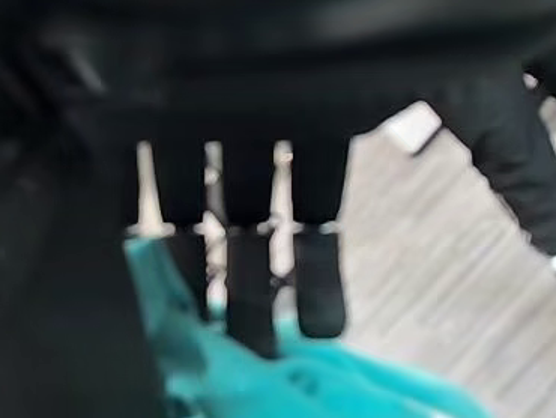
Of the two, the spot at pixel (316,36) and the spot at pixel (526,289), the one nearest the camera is the spot at pixel (316,36).
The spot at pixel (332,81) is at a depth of 7.4cm.
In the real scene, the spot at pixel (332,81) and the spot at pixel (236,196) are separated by 5.0cm, point to point.
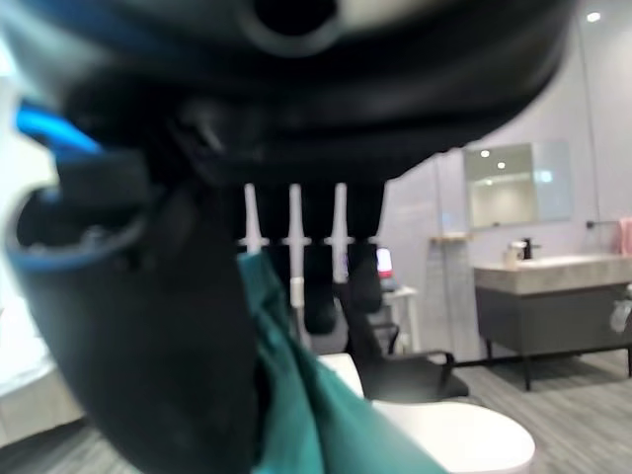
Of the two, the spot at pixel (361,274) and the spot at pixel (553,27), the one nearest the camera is the spot at pixel (553,27).
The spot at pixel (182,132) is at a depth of 5.8cm.
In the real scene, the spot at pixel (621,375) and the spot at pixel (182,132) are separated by 244.6cm, point to point.
